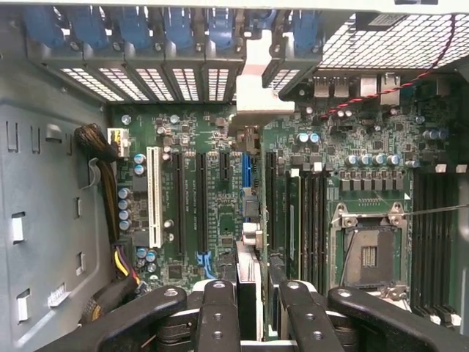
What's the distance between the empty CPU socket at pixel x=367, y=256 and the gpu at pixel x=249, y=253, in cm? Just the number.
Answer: 17.4
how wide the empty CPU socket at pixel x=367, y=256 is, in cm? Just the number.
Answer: 4.9
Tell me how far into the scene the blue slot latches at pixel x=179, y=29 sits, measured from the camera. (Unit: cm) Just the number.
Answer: 13.3
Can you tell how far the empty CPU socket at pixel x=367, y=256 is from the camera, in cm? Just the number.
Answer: 27.2
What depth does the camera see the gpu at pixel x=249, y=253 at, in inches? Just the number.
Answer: 5.9
